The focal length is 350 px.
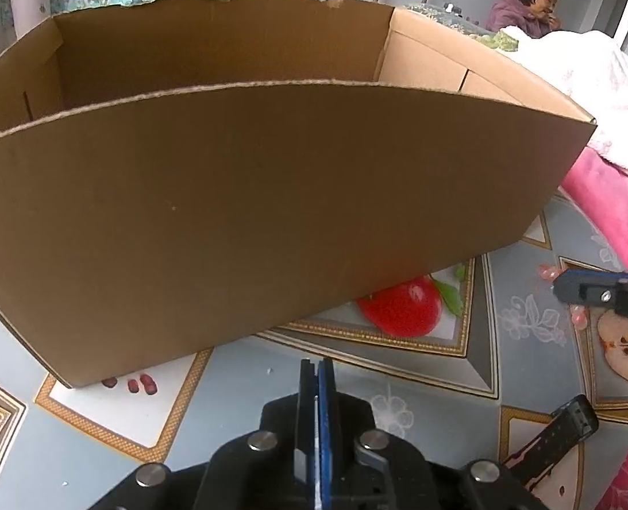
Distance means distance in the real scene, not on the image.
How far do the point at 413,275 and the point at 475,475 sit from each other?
0.423 ft

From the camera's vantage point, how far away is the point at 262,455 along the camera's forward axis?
7.0 centimetres

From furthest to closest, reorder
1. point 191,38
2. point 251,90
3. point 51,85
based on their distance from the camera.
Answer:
point 191,38, point 51,85, point 251,90

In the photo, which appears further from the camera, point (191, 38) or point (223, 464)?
point (191, 38)

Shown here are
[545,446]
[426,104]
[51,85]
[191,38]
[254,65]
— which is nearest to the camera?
[426,104]

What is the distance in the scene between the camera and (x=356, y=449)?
2.92 inches

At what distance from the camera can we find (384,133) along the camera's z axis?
3.58 inches

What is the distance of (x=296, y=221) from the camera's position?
10.5cm

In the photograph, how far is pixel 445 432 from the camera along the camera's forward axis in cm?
13.2

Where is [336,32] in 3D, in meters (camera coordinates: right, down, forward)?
(0.021, -0.199, 0.270)

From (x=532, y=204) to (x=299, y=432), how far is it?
193 millimetres

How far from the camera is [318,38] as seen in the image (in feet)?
0.877

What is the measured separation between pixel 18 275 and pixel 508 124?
0.163 meters

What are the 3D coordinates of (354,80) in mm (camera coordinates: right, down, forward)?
(40, -172, 316)

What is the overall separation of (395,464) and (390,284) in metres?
0.115

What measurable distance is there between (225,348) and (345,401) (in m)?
0.068

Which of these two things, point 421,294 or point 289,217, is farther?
point 421,294

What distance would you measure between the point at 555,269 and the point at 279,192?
0.758 ft

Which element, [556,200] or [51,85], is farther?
[556,200]

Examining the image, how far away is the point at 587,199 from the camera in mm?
294

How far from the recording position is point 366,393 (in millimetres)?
140

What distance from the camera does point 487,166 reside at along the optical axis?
5.05 inches

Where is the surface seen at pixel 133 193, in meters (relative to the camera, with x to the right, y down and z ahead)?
(-0.040, -0.014, 0.071)
